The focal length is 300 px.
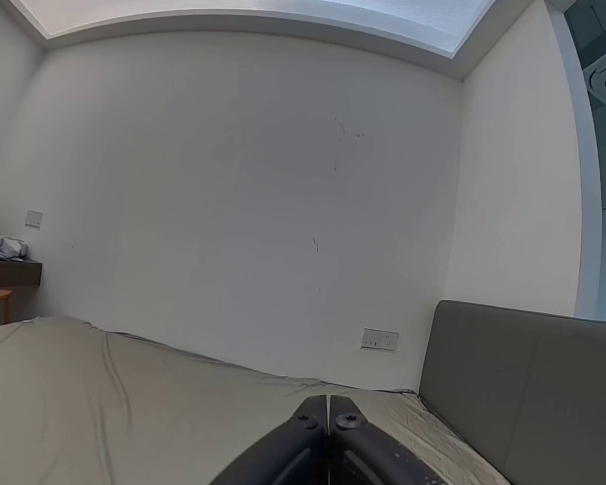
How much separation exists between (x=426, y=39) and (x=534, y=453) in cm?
206.7

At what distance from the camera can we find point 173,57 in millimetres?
1549

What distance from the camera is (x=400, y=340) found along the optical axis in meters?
1.36

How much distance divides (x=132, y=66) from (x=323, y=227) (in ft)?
5.34

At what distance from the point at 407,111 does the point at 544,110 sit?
2.676ft

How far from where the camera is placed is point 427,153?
147.5cm

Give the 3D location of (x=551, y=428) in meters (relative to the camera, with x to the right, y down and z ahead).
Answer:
(0.583, 0.433, 0.442)

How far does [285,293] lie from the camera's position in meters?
1.39

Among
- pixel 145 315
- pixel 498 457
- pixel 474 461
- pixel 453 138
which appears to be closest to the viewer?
pixel 498 457

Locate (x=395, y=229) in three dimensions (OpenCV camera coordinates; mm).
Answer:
(454, -69, 1423)

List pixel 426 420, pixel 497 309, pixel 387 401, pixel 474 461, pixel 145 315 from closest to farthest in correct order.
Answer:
1. pixel 474 461
2. pixel 497 309
3. pixel 426 420
4. pixel 387 401
5. pixel 145 315

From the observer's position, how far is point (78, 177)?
1454 mm

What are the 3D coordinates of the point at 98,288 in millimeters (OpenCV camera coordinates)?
(-1118, 223, 1381)

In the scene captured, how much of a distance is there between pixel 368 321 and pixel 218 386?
744mm

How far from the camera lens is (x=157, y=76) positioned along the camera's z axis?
5.026 feet

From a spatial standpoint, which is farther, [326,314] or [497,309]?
[326,314]

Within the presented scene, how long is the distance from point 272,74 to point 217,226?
900mm

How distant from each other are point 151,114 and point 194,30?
0.66 m

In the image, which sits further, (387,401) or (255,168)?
(255,168)

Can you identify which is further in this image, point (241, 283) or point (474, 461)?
point (241, 283)

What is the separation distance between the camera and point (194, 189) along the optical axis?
4.737 feet

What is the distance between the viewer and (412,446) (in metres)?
0.77

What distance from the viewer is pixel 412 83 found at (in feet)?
5.03
